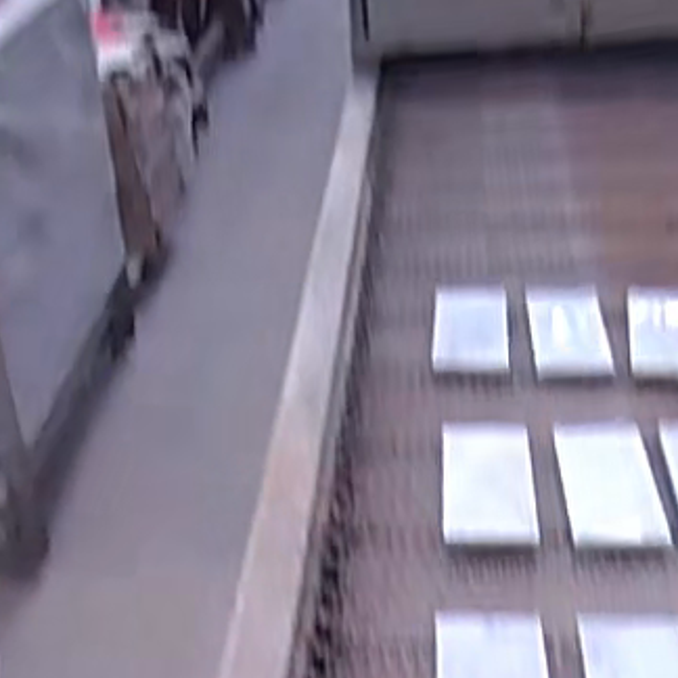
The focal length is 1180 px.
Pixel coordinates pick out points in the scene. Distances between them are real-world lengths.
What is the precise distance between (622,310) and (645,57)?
1.090 meters

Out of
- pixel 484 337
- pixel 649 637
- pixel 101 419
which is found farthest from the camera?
pixel 101 419

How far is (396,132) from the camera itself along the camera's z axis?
6.365ft

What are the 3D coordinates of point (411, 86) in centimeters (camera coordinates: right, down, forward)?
(13.3, -46.2, 216.6)

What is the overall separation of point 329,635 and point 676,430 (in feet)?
1.374

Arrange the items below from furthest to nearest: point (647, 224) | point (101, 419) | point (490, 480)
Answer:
point (101, 419) > point (647, 224) > point (490, 480)

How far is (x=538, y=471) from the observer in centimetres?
105.1

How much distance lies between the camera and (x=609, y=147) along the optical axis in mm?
1897

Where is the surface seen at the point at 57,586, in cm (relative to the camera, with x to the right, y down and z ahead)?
(-52.6, 46.4, 219.4)

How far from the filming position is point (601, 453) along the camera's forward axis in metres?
1.074

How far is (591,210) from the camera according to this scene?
164.5cm

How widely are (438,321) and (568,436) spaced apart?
267 mm

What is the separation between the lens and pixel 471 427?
1.103 metres

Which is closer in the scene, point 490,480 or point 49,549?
point 490,480

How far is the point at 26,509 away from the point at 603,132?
3.986 ft

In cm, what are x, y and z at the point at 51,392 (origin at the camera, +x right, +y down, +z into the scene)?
(-53.1, 9.9, 217.6)

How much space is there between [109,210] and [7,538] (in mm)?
917

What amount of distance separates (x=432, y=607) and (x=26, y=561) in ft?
4.689

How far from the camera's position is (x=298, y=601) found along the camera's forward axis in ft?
3.009

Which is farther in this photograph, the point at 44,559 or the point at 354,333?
the point at 44,559

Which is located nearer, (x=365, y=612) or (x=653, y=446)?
(x=365, y=612)

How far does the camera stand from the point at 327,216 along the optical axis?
64.09 inches

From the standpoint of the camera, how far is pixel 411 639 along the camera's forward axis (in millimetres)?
878
